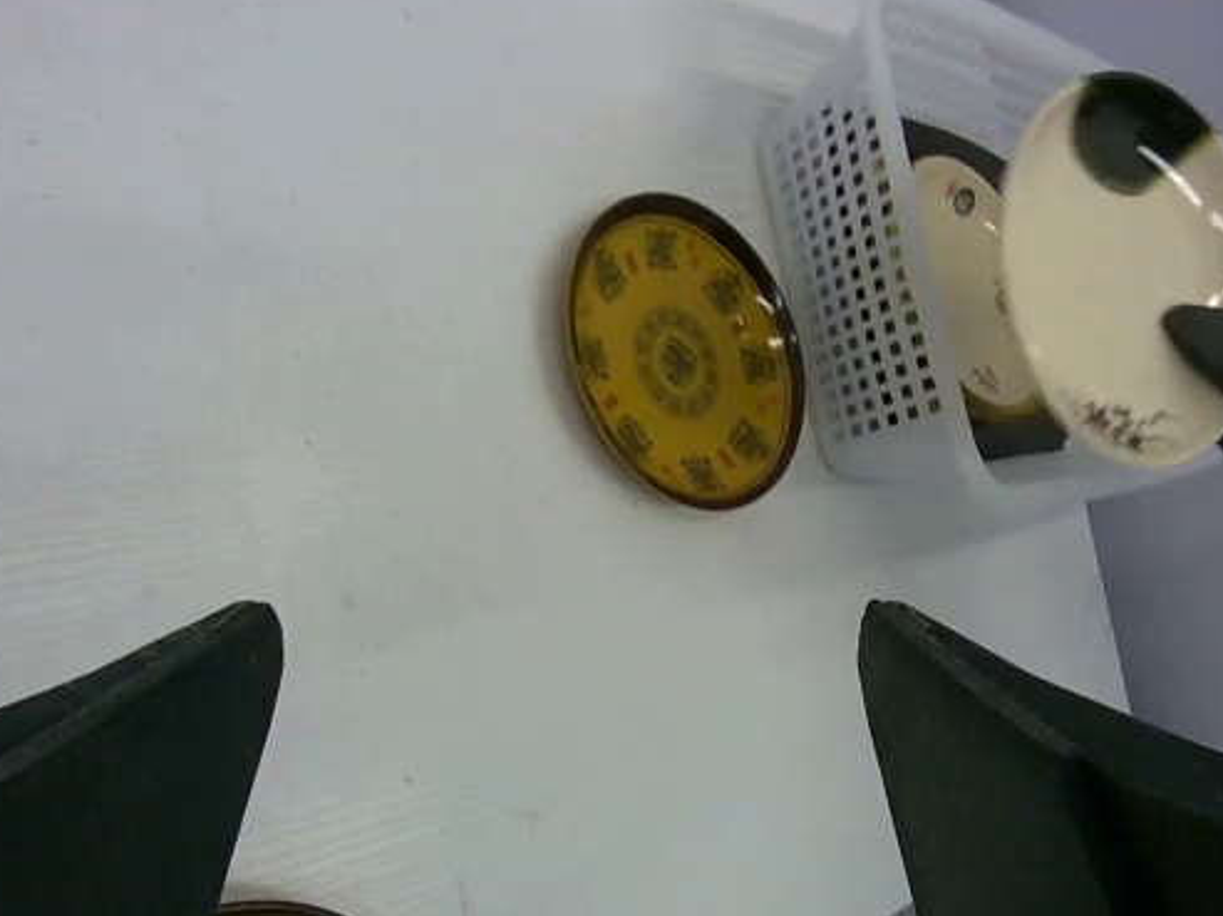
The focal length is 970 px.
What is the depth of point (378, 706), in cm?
33.0
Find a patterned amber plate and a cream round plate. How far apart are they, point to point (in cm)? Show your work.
Patterned amber plate: at (683, 341), depth ≈ 45.8 cm
Cream round plate: at (1129, 207), depth ≈ 40.8 cm
Offset across the image ≈ 19.3 cm
Depth offset = 45.8 - 40.8 = 5.0 cm
Distance = sqrt(offset across the image^2 + depth offset^2) = sqrt(19.3^2 + 5.0^2) = 19.9 cm
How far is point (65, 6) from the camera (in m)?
0.300
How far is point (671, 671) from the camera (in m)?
0.419
